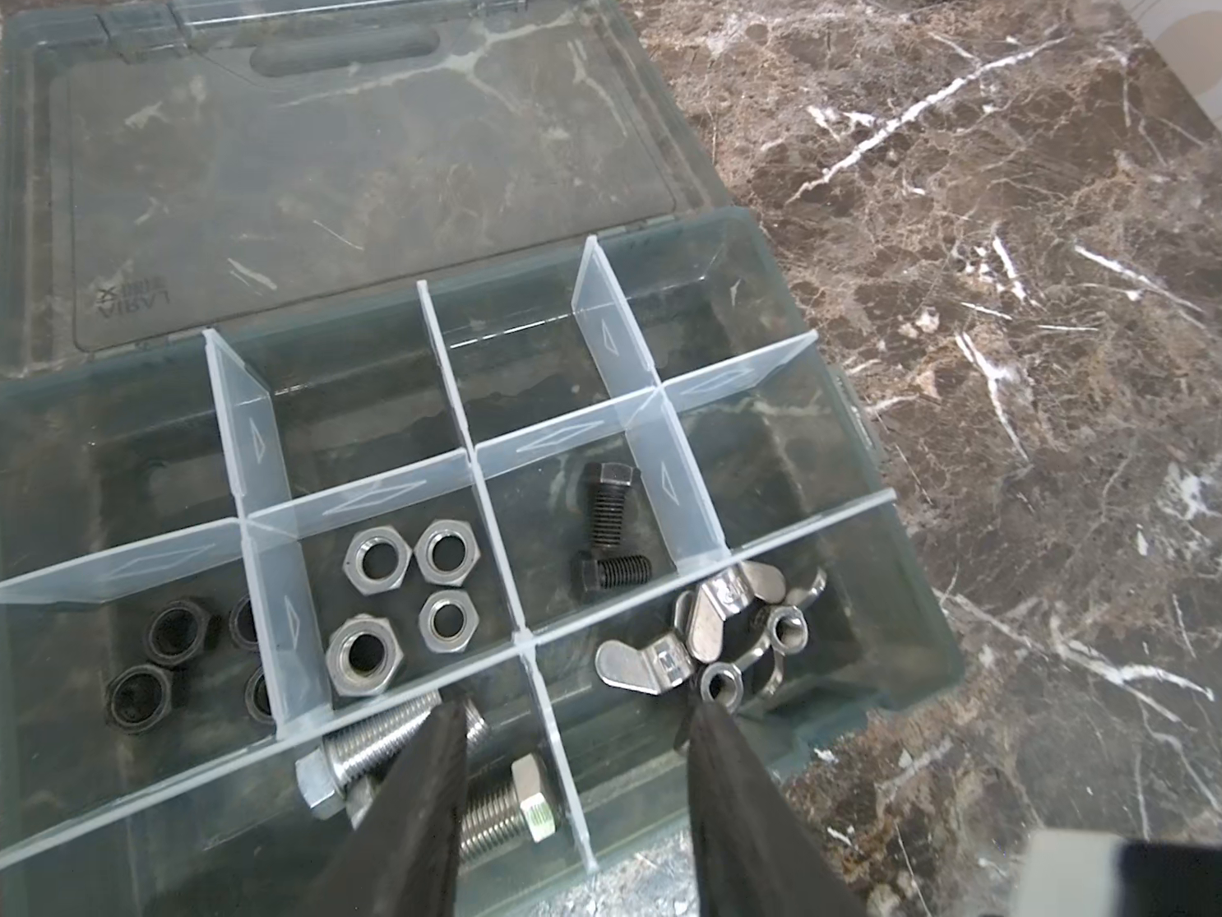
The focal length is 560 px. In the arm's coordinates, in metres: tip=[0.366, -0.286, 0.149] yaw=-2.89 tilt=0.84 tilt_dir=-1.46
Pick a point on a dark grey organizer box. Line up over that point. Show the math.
Dark grey organizer box: pixel (76, 478)
Spot straight below the gripper: (534, 700)
Offset right in the picture ≈ -0.173 m
Offset up in the picture ≈ 0.072 m
Picture right, in the arm's axes = (cos(yaw), sin(yaw)) = (cos(-2.89), sin(-2.89)) = (-0.969, -0.249)
Picture up, in the arm's axes = (-sin(yaw), cos(yaw)) = (0.249, -0.969)
Move = offset right * picture right + offset up * picture up = -0.173 * (-0.969, -0.249) + 0.072 * (0.249, -0.969) = (0.186, -0.027) m
Goal = tip + move = (0.366, -0.286) + (0.186, -0.027) = (0.552, -0.313) m
Distance to move = sqrt(0.186^2 + (-0.027)^2) = 0.188 m
Lined up before moving (within 0.02 m)? 0.188 >= 0.02, so no
